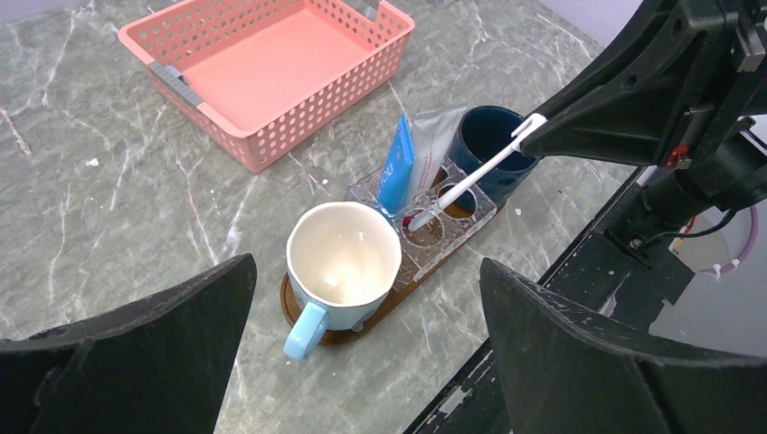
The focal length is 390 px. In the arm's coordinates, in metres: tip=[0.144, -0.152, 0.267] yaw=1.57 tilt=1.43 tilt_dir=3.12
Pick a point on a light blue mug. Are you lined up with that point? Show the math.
Light blue mug: pixel (344, 262)
Spot straight below the gripper: (329, 377)
Gap right in the picture ≈ 0.000 m
Gap up in the picture ≈ 0.070 m
Picture right, in the arm's axes = (cos(yaw), sin(yaw)) = (cos(1.57), sin(1.57)) = (0.001, 1.000)
Picture up, in the arm's axes = (-sin(yaw), cos(yaw)) = (-1.000, 0.001)
Move = gap right * picture right + gap up * picture up = 0.000 * (0.001, 1.000) + 0.070 * (-1.000, 0.001) = (-0.070, 0.000) m
Target = tip + move = (0.144, -0.152) + (-0.070, 0.000) = (0.074, -0.152) m
Distance to move = sqrt((-0.070)^2 + 0.000^2) = 0.070 m
Lined up (within 0.02 m)? 0.070 >= 0.02, so no
